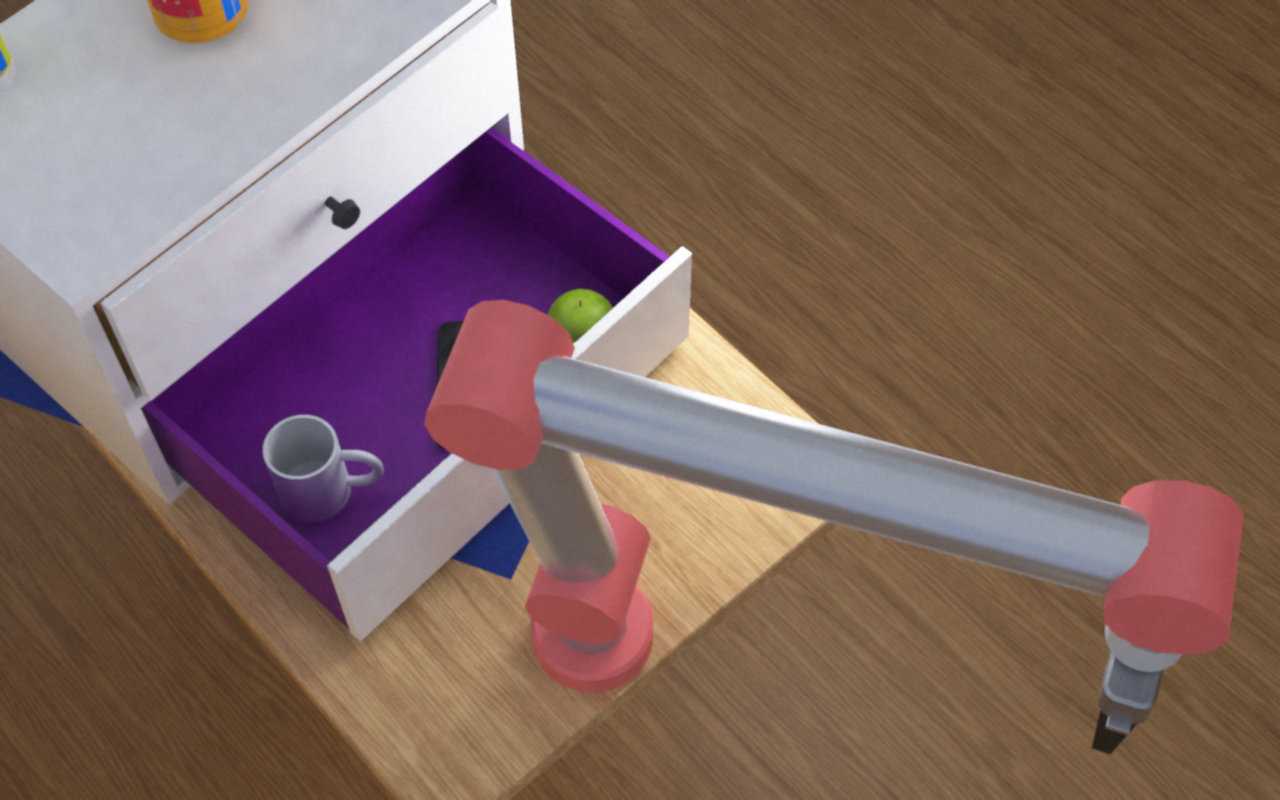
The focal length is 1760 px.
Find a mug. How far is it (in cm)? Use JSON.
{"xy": [306, 455], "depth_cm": 165.3}
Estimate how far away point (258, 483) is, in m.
1.655
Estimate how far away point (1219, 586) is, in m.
1.167
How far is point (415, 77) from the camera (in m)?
1.538
